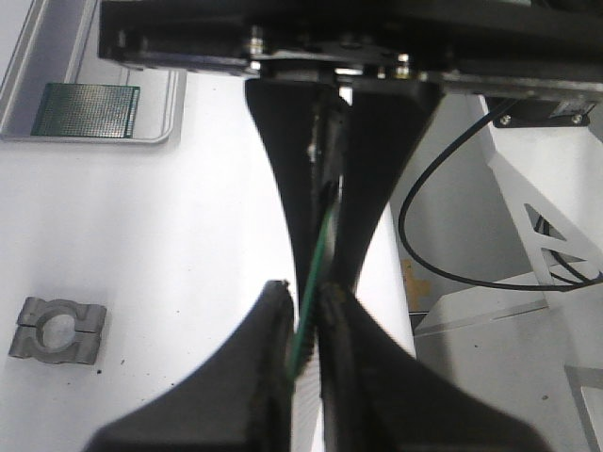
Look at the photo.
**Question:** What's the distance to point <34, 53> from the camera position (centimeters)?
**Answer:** ~44.5cm

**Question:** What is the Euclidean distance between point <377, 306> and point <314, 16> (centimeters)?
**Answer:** ~26.1cm

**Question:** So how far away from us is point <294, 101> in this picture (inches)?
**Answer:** ~5.7in

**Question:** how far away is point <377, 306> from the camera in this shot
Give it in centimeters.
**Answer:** ~34.7cm

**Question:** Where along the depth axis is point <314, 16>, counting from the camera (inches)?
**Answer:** ~4.9in

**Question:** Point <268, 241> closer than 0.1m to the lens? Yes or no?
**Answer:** no

